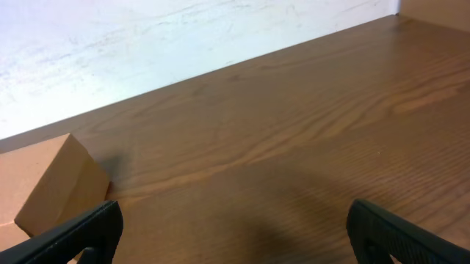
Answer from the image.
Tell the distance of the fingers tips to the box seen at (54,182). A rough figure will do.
26 centimeters.
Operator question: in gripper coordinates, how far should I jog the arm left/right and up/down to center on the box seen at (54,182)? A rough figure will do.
Left: 20 centimeters and down: 9 centimeters.
